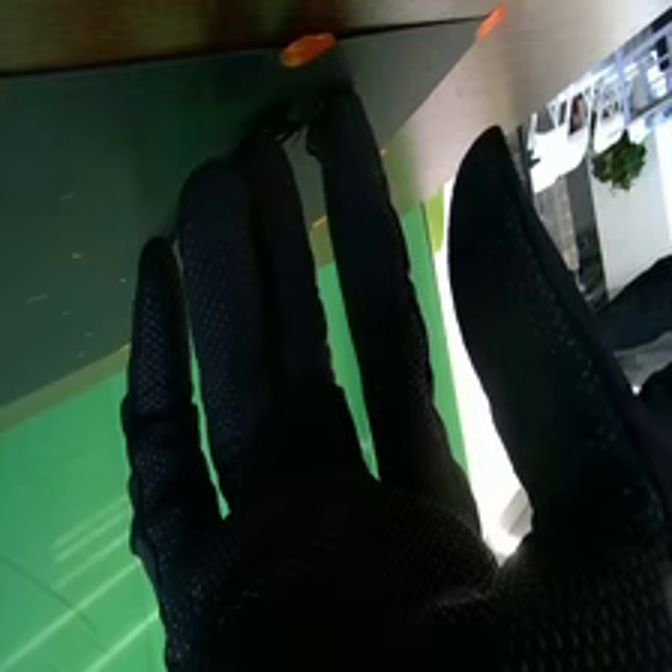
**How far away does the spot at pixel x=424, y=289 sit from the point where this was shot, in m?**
1.127m

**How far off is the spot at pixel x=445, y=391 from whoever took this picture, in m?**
1.191m

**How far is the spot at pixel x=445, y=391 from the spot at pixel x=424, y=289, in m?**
0.226m

